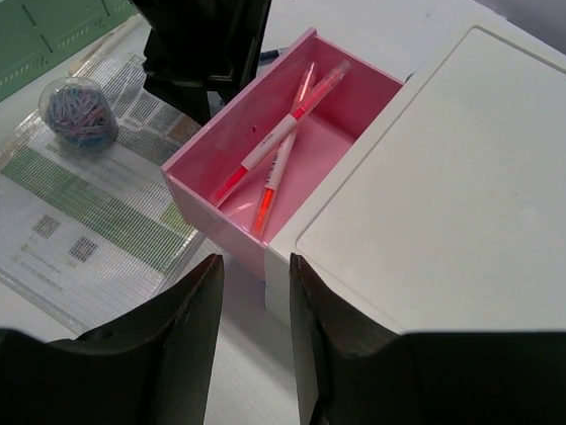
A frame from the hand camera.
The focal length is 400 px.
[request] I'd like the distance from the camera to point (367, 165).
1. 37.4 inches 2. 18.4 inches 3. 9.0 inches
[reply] 3
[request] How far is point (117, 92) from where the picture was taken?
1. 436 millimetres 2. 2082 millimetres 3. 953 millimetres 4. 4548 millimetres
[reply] 1
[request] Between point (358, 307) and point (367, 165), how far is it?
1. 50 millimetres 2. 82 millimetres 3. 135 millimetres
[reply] 2
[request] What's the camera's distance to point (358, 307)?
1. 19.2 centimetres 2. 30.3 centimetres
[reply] 1
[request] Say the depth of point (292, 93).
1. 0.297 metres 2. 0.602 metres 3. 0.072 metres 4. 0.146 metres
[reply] 1
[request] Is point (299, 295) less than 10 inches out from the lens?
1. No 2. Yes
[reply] 2
